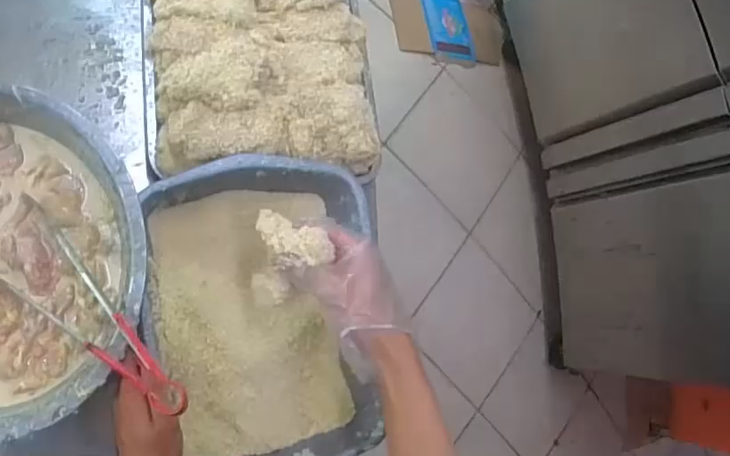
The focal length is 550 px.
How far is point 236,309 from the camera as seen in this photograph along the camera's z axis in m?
0.587

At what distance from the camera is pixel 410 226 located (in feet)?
5.421

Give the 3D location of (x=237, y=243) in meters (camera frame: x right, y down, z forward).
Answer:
(-0.148, 0.018, 0.624)

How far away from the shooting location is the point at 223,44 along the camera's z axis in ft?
1.943

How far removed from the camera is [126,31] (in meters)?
0.642

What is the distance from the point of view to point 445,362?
1.596m

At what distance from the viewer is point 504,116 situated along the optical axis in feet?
6.083

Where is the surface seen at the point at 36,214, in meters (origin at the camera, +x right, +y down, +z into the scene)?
(-0.340, -0.022, 0.504)

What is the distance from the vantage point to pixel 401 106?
1.712 metres

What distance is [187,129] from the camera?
55.8cm

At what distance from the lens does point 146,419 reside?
0.457 meters

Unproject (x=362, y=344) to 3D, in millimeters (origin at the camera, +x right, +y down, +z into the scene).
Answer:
(-1, 105, 496)
